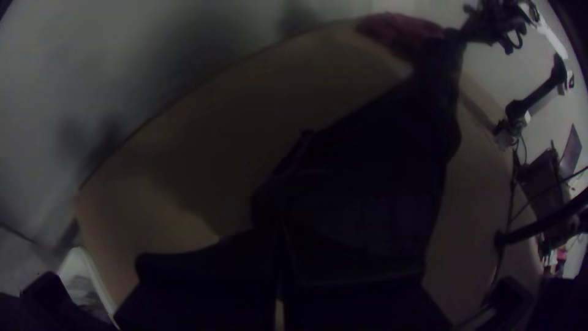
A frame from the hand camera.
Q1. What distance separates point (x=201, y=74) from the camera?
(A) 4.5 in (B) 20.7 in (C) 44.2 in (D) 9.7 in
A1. (B) 20.7 in

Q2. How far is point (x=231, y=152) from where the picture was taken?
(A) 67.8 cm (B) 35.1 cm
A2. (B) 35.1 cm

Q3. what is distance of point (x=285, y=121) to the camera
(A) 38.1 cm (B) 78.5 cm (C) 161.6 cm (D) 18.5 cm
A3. (A) 38.1 cm

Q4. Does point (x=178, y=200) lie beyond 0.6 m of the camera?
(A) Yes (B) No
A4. (B) No

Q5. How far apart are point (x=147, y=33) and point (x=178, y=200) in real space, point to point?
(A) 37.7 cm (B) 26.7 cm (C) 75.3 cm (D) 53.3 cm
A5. (A) 37.7 cm

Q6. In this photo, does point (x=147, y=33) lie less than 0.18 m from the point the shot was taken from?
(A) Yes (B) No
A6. (B) No

